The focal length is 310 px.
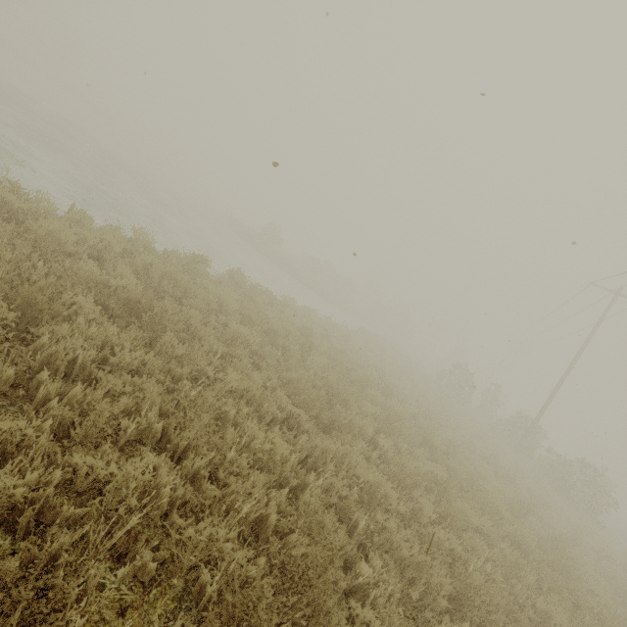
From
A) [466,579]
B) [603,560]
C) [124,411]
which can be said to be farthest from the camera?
[603,560]

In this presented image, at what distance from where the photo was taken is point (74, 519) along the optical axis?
2.41m

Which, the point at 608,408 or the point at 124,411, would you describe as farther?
the point at 608,408

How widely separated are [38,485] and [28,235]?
3.88m

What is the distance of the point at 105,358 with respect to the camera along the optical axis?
3971mm

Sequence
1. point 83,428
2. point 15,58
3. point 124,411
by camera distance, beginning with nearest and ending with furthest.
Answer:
point 83,428
point 124,411
point 15,58

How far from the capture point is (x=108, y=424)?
121 inches

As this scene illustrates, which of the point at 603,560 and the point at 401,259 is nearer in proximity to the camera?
the point at 603,560

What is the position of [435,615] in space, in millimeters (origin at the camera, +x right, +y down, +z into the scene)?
(1576, 3905, 4051)

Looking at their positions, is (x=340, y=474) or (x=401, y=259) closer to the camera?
(x=340, y=474)

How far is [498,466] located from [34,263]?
15.2 meters

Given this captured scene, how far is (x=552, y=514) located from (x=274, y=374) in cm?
1197

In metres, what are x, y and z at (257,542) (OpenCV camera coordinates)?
(-0.60, 2.43, 3.33)

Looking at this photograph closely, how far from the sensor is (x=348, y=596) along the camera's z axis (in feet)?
11.4

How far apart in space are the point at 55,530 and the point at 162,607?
983 mm

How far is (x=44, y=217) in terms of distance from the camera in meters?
5.93

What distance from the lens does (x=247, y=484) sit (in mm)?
3143

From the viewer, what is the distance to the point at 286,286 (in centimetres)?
2194

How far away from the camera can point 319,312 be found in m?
21.8

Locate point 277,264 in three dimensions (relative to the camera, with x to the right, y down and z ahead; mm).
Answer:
(-3237, -4478, 28375)

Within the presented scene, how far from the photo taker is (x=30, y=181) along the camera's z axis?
8.06 meters
